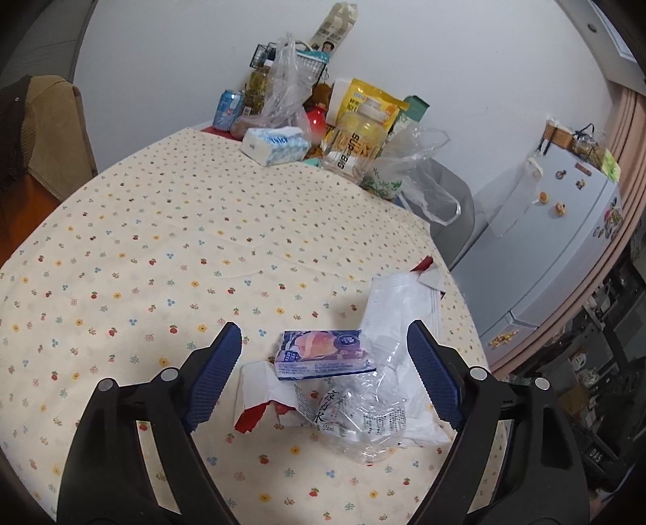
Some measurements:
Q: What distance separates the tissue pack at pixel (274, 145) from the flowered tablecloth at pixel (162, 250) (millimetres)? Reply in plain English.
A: Going straight from the tissue pack at pixel (274, 145) to the flowered tablecloth at pixel (162, 250) covers 327 millimetres.
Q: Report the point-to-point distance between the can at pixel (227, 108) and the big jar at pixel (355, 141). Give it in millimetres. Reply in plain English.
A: distance from the can at pixel (227, 108) to the big jar at pixel (355, 141) is roughly 343 millimetres
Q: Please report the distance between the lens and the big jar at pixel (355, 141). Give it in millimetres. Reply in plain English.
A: The camera sees the big jar at pixel (355, 141) at a depth of 517 millimetres.
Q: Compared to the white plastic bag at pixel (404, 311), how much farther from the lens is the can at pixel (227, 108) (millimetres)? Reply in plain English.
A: The range offset of the can at pixel (227, 108) beyond the white plastic bag at pixel (404, 311) is 286 millimetres.
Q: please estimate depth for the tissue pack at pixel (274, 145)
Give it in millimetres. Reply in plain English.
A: Looking through the camera, the tissue pack at pixel (274, 145) is about 457 millimetres away.
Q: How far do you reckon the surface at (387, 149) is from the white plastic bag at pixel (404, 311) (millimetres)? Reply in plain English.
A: distance from the surface at (387, 149) to the white plastic bag at pixel (404, 311) is roughly 420 millimetres
